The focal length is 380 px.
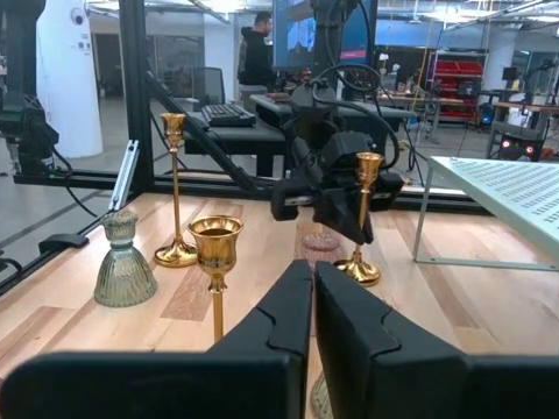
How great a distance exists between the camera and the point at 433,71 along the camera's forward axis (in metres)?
3.927

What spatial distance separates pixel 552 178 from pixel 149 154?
25.93 inches

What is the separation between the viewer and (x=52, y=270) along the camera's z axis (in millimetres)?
463

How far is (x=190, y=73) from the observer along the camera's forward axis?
12.745 feet

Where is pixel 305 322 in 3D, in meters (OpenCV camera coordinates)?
(0.005, 0.021, 0.068)

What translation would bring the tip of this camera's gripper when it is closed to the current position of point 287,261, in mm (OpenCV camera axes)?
(0, 52, 415)

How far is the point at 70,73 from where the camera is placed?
3.227 meters

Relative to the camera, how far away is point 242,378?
35 mm

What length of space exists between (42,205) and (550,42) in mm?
4795

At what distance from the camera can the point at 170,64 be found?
3862 mm

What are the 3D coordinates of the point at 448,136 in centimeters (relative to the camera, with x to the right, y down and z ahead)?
(178.7, -76.8, 399.2)

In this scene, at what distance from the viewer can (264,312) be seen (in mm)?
72

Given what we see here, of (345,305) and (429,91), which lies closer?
(345,305)

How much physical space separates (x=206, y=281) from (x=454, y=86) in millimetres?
4280

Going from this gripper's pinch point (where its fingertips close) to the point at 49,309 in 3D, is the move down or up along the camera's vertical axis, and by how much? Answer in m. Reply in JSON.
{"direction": "down", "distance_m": 0.084}

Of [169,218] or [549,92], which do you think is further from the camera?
[549,92]

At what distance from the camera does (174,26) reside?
12.379 ft

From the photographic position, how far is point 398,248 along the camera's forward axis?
57.8 centimetres

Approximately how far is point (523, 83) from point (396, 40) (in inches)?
54.25

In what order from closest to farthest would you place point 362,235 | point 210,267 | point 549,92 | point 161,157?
point 210,267 → point 362,235 → point 161,157 → point 549,92

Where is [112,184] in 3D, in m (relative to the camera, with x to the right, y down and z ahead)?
(-0.346, -0.052, 0.781)

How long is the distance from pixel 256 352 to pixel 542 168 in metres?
0.521

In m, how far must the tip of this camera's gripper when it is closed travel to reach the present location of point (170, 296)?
0.353

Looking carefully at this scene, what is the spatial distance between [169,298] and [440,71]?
168.39 inches

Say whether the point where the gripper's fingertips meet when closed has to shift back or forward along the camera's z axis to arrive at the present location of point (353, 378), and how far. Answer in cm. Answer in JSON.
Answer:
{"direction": "back", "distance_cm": 4.2}

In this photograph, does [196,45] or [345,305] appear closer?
[345,305]

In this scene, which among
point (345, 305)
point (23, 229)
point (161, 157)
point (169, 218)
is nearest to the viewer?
point (345, 305)
